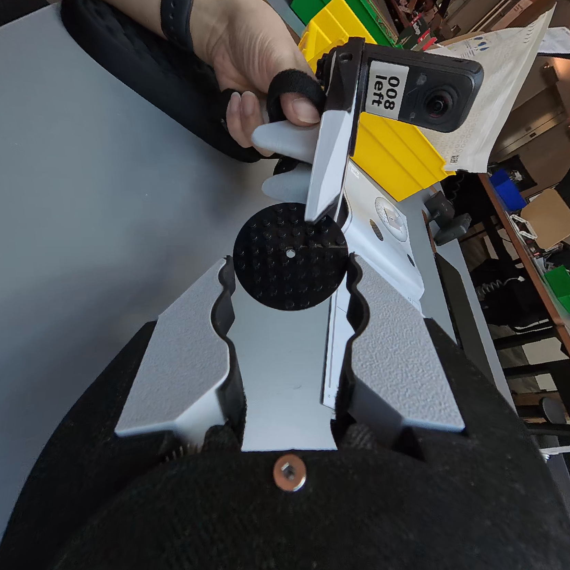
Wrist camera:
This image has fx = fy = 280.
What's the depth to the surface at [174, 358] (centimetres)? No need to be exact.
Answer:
The surface at [174, 358] sits about 8 cm away.
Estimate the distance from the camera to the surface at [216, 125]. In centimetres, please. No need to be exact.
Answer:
Its depth is about 25 cm.
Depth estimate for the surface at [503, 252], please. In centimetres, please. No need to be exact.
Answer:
That's 171 cm.
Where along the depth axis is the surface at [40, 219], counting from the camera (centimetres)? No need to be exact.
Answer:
About 15 cm.
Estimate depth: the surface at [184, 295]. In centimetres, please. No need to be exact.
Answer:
About 11 cm from the camera.
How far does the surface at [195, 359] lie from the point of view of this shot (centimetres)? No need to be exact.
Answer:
8 cm.
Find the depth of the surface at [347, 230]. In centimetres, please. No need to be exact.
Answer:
Estimated at 33 cm.
